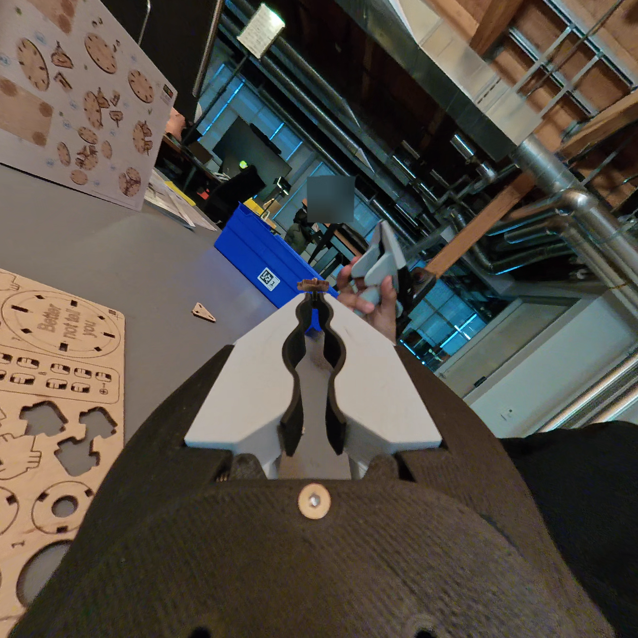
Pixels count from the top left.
- Is the spot at pixel (x=595, y=602) further away from the camera than the spot at pixel (x=629, y=135)?
= no
- camera to the spot at pixel (x=555, y=257) longer than camera to the spot at pixel (x=100, y=466)?
= yes
- Depth estimate for the spot at pixel (x=589, y=51), please. [m] Just the number.
= 2.11
- How far is the spot at pixel (x=468, y=177) from where the picture was taken, in m? Just the number.
= 3.70
- Compute the depth of the spot at pixel (x=220, y=191) in camera coordinates. [m] Just the number.
= 2.21
- Determine the distance from the spot at pixel (x=555, y=257) to the spot at pixel (x=468, y=177). [m] Just the number.
= 1.53
